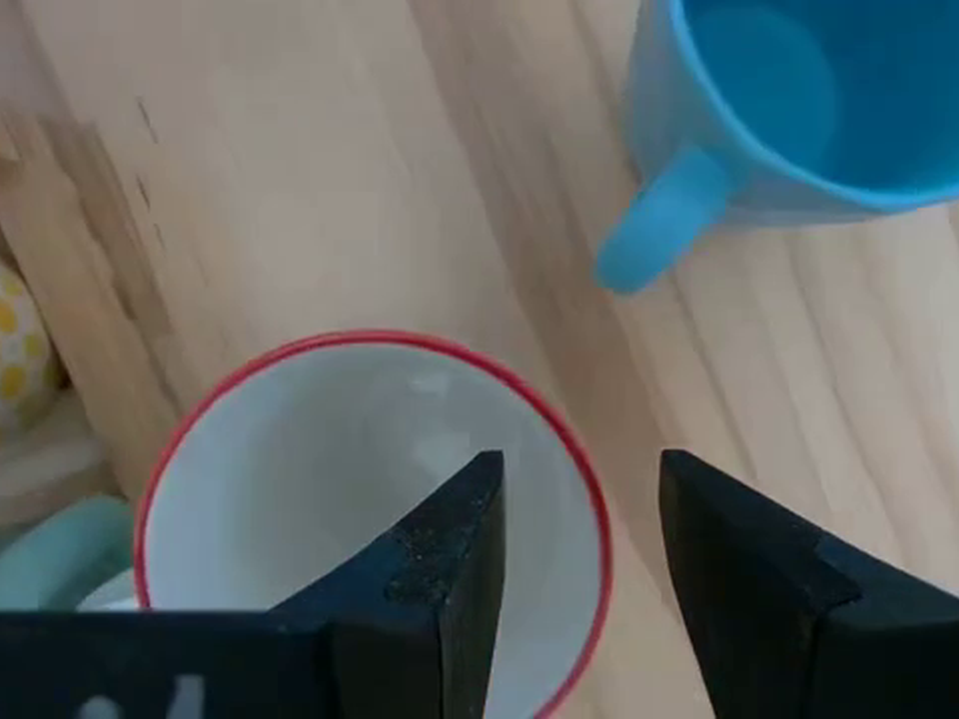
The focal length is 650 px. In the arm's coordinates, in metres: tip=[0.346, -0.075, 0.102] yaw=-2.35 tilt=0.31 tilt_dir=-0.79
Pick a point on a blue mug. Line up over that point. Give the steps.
Blue mug: at (876, 100)
Where the gripper would land: (561, 401)
Error right in the image ≈ 0.088 m
Error up in the image ≈ 0.089 m
Image right, in the arm's axes = (cos(yaw), sin(yaw)) = (cos(-2.35), sin(-2.35)) = (-0.703, -0.711)
Image up, in the arm's axes = (-sin(yaw), cos(yaw)) = (0.711, -0.703)
Move = error right × image right + error up × image up = 0.088 × (-0.703, -0.711) + 0.089 × (0.711, -0.703) = (0.001, -0.125) m
Target = tip + move = (0.346, -0.075) + (0.001, -0.125) = (0.347, -0.200) m
Length of the move = √(0.001² + (-0.125)²) = 0.125 m
Lined up already (within 0.02 m)? 0.125 ≥ 0.02, so no
